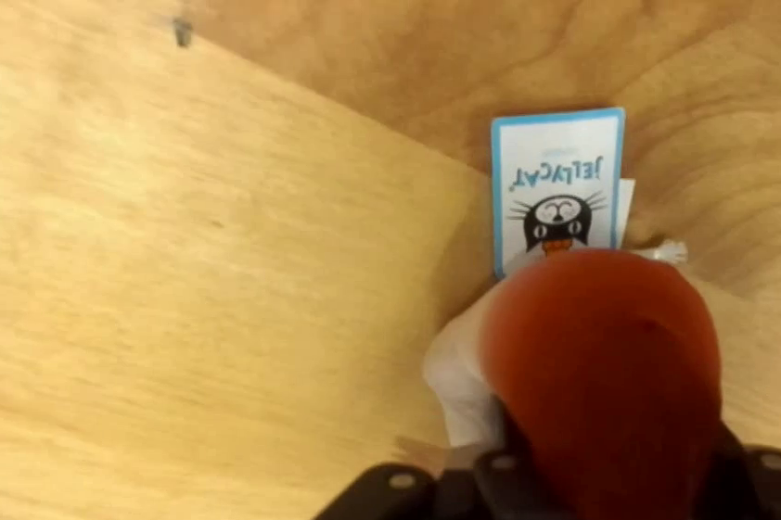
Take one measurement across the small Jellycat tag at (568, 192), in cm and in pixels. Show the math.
True size ≈ 3.2 cm
Endpoints: (492, 195), (621, 190)
Size in the image = sqrt((621 - 492)^2 + (195 - 190)^2) = 129 px
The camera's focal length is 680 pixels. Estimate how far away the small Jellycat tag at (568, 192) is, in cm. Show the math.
Depth = focal length * true size / size in the image = 680 * 3.2 / 129 = 16.9 cm
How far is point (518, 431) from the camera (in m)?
0.142
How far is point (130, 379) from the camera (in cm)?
17.8
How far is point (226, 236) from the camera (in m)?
0.164
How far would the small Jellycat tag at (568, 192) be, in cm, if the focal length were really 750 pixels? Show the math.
Depth = focal length * true size / size in the image = 750 * 3.2 / 129 = 18.6 cm
